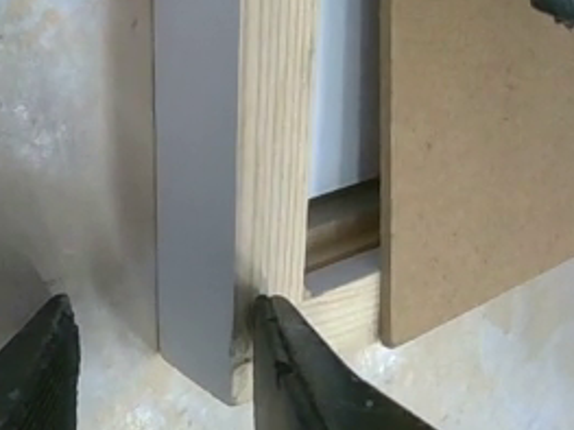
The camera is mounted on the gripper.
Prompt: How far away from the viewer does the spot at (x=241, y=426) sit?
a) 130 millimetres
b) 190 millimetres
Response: b

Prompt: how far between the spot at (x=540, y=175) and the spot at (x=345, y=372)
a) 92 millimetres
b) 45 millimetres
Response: a

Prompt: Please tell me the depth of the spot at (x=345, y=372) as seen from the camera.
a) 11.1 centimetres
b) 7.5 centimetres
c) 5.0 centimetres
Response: a

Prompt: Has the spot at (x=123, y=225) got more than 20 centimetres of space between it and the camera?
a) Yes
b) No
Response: b

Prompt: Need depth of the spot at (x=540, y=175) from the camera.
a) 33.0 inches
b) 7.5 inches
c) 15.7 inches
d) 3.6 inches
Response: b

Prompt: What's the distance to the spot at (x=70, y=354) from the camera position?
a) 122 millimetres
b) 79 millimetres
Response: a

